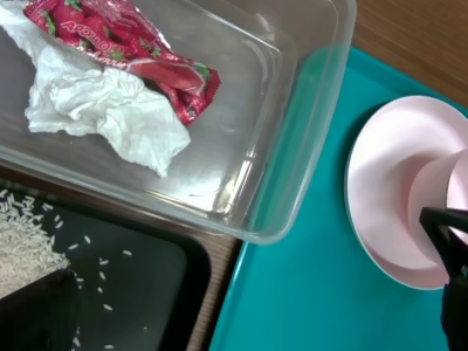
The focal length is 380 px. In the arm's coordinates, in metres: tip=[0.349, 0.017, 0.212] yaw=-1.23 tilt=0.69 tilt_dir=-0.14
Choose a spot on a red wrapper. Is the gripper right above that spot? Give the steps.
Red wrapper: pixel (78, 11)
Going straight down, the gripper lands at: (160, 236)
Offset right in the image ≈ -0.065 m
Offset up in the image ≈ 0.151 m
Image right, in the arm's axes = (cos(yaw), sin(yaw)) = (cos(-1.23), sin(-1.23)) = (0.334, -0.942)
Image up, in the arm's axes = (-sin(yaw), cos(yaw)) = (0.942, 0.334)
Move = offset right × image right + offset up × image up = -0.065 × (0.334, -0.942) + 0.151 × (0.942, 0.334) = (0.121, 0.112) m
New position = tip + move = (0.349, 0.017) + (0.121, 0.112) = (0.470, 0.129) m
Distance to move = √(0.121² + 0.112²) = 0.165 m
Lined up (within 0.02 m)? 0.165 ≥ 0.02, so no
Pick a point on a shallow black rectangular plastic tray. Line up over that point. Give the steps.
Shallow black rectangular plastic tray: pixel (153, 286)
Going straight down, the gripper lands at: (160, 236)
Offset right in the image ≈ -0.004 m
Offset up in the image ≈ -0.037 m
Image right, in the arm's axes = (cos(yaw), sin(yaw)) = (cos(-1.23), sin(-1.23)) = (0.334, -0.942)
Image up, in the arm's axes = (-sin(yaw), cos(yaw)) = (0.942, 0.334)
Move = offset right × image right + offset up × image up = -0.004 × (0.334, -0.942) + (-0.037) × (0.942, 0.334) = (-0.036, -0.009) m
New position = tip + move = (0.349, 0.017) + (-0.036, -0.009) = (0.313, 0.008) m
Distance to move = √((-0.036)² + (-0.009)²) = 0.037 m
Lined up already (within 0.02 m)? 0.037 ≥ 0.02, so no
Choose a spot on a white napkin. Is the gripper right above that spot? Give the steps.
White napkin: pixel (91, 98)
Going straight down, the gripper lands at: (160, 236)
Offset right in the image ≈ -0.054 m
Offset up in the image ≈ 0.095 m
Image right, in the arm's axes = (cos(yaw), sin(yaw)) = (cos(-1.23), sin(-1.23)) = (0.334, -0.942)
Image up, in the arm's axes = (-sin(yaw), cos(yaw)) = (0.942, 0.334)
Move = offset right × image right + offset up × image up = -0.054 × (0.334, -0.942) + 0.095 × (0.942, 0.334) = (0.071, 0.083) m
New position = tip + move = (0.349, 0.017) + (0.071, 0.083) = (0.420, 0.100) m
Distance to move = √(0.071² + 0.083²) = 0.109 m
Lined up (within 0.02 m)? 0.109 ≥ 0.02, so no
